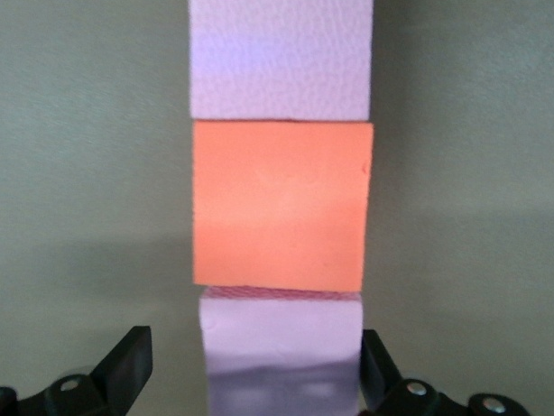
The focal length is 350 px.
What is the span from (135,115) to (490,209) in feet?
0.607

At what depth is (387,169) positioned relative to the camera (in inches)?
6.85

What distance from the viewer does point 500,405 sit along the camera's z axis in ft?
0.306

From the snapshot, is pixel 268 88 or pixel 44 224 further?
pixel 44 224

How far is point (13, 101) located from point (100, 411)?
6.75 inches

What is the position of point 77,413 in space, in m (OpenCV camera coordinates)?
(-0.050, 0.051, 0.085)

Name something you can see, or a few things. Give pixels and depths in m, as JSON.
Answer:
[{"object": "orange block", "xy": [281, 207], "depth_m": 0.121}]

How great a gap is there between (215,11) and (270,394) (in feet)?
0.449

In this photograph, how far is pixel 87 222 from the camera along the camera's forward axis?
0.186 metres

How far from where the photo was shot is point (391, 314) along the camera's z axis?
18.1cm

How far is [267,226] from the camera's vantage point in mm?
122

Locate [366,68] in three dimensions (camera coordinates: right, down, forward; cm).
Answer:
(2.8, -4.4, 11.1)

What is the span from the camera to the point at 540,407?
0.593 feet

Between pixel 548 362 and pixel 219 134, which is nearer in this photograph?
pixel 219 134

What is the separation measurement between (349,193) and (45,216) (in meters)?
0.165

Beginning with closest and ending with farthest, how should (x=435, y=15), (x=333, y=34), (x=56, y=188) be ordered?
(x=333, y=34), (x=435, y=15), (x=56, y=188)

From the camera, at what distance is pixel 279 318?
0.414 feet

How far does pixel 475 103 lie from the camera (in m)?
0.168
